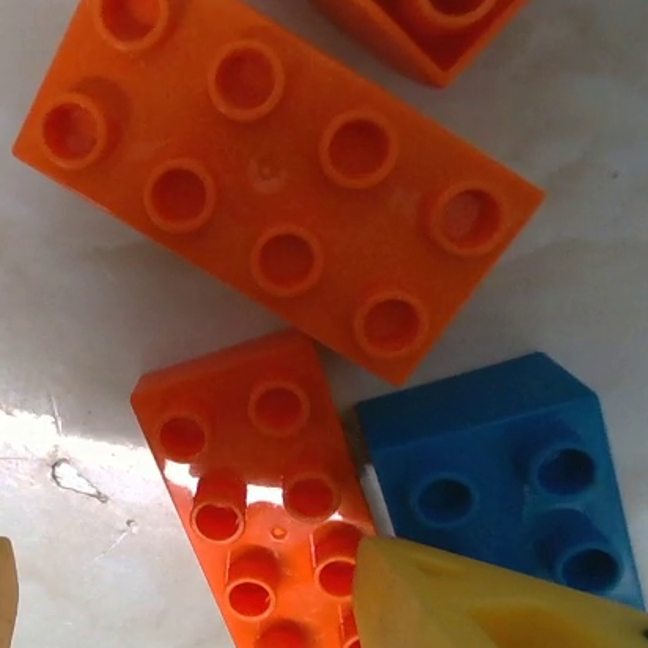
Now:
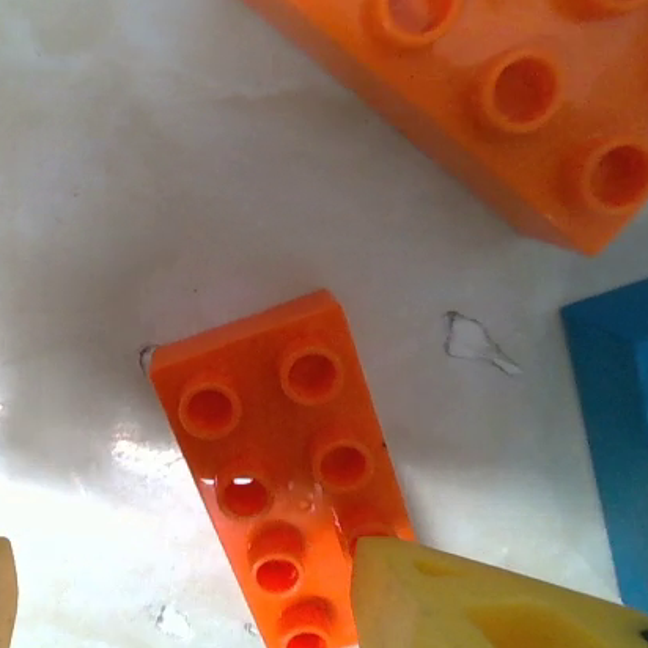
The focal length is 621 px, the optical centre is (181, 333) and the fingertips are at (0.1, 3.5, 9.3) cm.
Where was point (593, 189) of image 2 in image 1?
[368, 338]
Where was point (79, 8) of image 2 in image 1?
out of view
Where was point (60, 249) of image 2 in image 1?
out of view
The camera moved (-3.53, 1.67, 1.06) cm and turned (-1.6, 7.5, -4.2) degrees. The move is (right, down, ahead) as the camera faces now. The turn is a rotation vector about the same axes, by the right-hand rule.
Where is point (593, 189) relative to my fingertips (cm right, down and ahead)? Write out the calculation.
Same point in image 1: (368, 338)
Lens distortion: small
Without the rotation = (368, 338) rotated by (1.6, -7.5, 4.2) degrees = (282, 331)
Disparity in x = 282 - 593 = -311 px
Pixels from centre = 282 - 181 = 101 px
Depth = (focal length × move right - pixels from centre × move ahead) / disparity = (621 × (-3.53) - 101 × 1.06) / (-311) = (-2192.13 - 107.06) / (-311) = -2299.19 / (-311) = 7.4 cm
Right of the camera = (x - centre x) × depth / focal length = (593 - 181) × 7.4 / 621 = 4.9 cm
Down from the camera = (y - centre y) × depth / focal length = (189 - 333) × 7.4 / 621 = -1.7 cm
Offset = (right, down, depth) - fingertips = (4.9, -1.7, 7.4) - (0.1, 3.5, 9.3) = (4.8, -5.2, -1.9) cm
Is that point where the fingertips would close? no
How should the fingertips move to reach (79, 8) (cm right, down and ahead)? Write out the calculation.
Same point in image 1: out of view, so can't triangulate
Estimated depth ≈ 8.9 cm
Right of the camera = (x - centre x) × depth / focal length = (79 - 181) × 8.9 / 621 = -1.5 cm
Down from the camera = (y - centre y) × depth / focal length = (8 - 333) × 8.9 / 621 = -4.7 cm
Offset = (right, down, depth) - fingertips = (-1.5, -4.7, 8.9) - (0.1, 3.5, 9.3) = (-1.6, -8.2, -0.4) cm
Is that point where the fingertips would close? no
